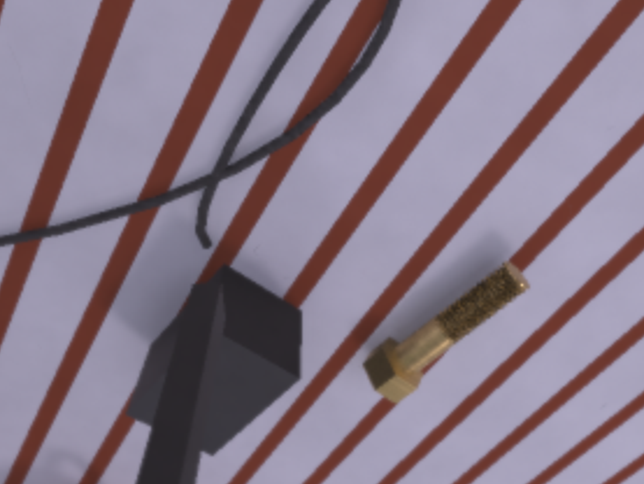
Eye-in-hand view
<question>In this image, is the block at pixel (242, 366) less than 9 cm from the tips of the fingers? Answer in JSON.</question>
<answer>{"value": false}</answer>
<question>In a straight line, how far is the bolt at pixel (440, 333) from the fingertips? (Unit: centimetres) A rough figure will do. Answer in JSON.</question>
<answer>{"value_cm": 21}</answer>
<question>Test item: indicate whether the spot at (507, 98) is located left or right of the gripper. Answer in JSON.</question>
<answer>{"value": "right"}</answer>
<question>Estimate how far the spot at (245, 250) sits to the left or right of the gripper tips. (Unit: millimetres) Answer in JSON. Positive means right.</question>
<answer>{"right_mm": -70}</answer>
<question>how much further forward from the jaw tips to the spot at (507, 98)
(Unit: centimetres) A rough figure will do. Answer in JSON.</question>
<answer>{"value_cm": 16}</answer>
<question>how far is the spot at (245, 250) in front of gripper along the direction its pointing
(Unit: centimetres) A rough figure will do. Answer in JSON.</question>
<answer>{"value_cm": 17}</answer>
